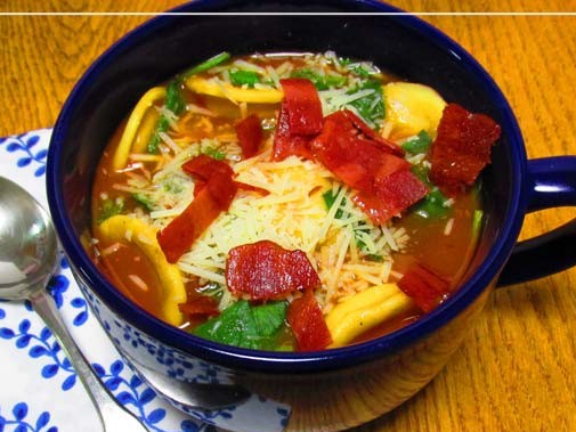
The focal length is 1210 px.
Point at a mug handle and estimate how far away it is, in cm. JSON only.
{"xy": [574, 233], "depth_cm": 33.7}
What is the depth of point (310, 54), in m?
0.41
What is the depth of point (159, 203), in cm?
35.9
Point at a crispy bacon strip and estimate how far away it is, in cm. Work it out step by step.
Location: (367, 166)
Opposite edges: (324, 121), (407, 206)
Size in pixels = sqrt((407 - 324)^2 + (206 - 121)^2) = 119 px
True size: about 3.5 cm
Depth = focal length * true size / size in pixels = 1210 * 3.5 / 119 = 35.6 cm
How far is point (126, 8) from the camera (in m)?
0.48
